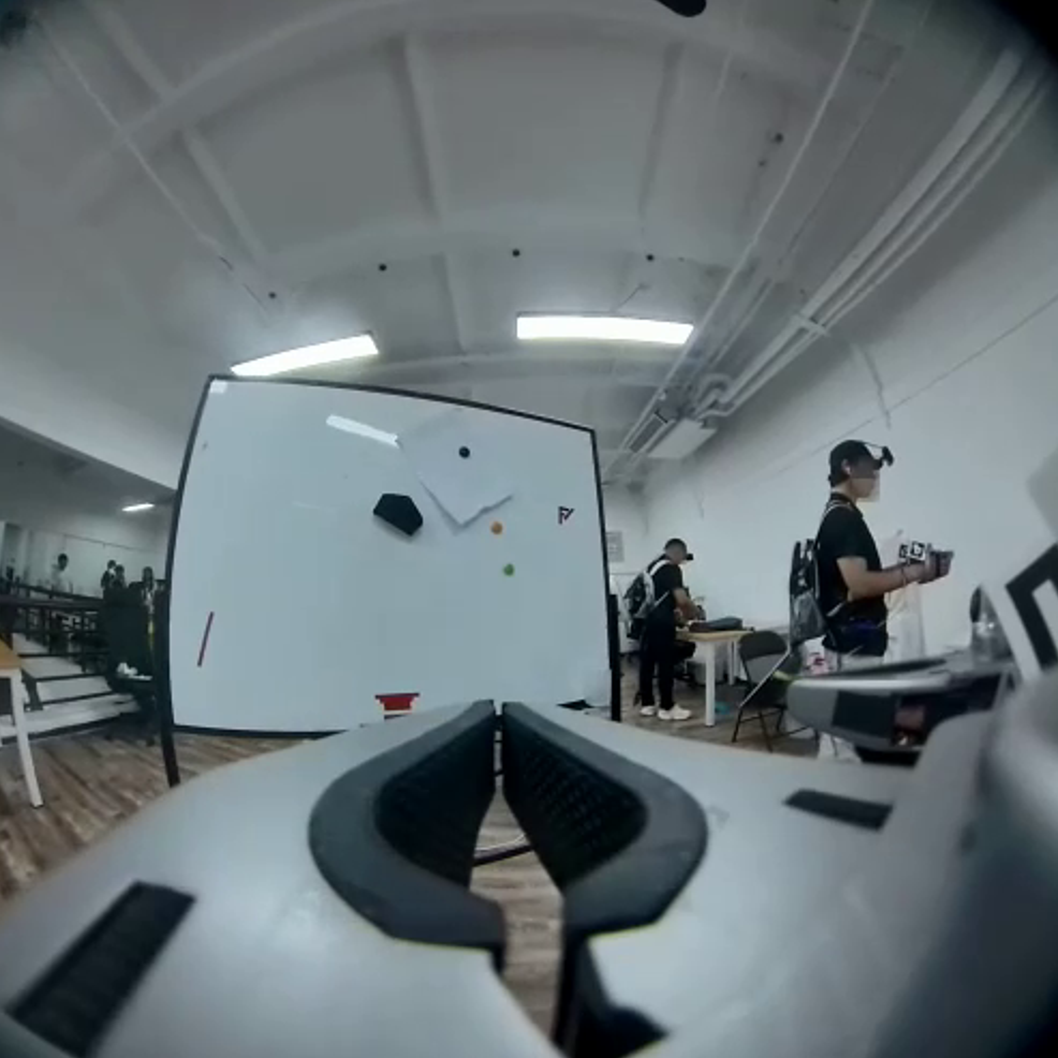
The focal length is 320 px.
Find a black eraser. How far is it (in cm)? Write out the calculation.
Position in the image: (400, 513)
Edges: (379, 498), (422, 526)
Size in pixels = sqrt((422 - 379)^2 + (526 - 498)^2) = 51 px
True size ≈ 12.4 cm
Depth = focal length * true size / size in pixels = 320 * 12.4 / 51 = 77.8 cm
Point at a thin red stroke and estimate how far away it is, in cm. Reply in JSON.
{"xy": [207, 636], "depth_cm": 56.9}
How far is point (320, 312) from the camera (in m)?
2.42
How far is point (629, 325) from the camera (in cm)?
183.3
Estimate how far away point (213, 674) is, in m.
0.56
